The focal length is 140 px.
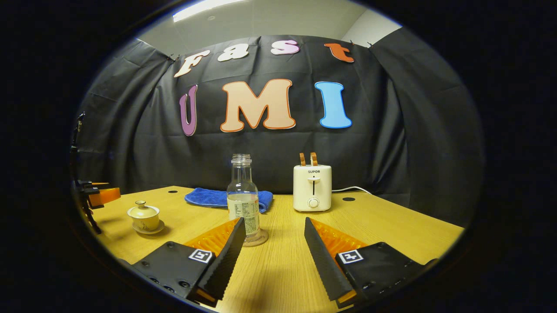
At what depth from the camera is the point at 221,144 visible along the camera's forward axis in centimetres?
67.0

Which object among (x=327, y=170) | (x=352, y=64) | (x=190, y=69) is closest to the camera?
(x=327, y=170)

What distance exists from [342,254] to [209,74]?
1.056 m

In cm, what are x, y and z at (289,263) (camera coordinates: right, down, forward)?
(1.8, 19.4, 16.9)

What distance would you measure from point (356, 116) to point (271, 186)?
58.0 cm

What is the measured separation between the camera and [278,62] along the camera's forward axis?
2.057 feet

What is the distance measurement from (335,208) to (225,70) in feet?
3.327

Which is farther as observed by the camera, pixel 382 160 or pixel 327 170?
pixel 382 160

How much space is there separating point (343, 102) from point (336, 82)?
144 millimetres

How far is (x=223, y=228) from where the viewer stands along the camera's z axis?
0.376 ft

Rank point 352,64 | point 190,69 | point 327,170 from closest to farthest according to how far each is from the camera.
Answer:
point 327,170
point 352,64
point 190,69

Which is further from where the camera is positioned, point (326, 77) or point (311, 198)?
point (326, 77)

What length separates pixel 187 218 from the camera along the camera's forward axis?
1.017 feet

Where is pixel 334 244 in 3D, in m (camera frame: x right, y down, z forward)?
(0.044, 0.075, 0.083)

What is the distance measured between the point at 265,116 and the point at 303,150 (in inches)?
10.22

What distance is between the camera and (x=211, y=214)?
14.47 inches

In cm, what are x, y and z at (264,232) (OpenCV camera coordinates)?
(-3.2, 19.1, 28.2)

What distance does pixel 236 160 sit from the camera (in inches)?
9.58

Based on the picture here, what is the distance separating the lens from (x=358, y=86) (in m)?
0.579

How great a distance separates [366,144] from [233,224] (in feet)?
2.267

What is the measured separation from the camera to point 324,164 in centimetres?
62.6

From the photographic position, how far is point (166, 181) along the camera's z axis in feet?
2.356

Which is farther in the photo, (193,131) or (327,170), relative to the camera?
(193,131)
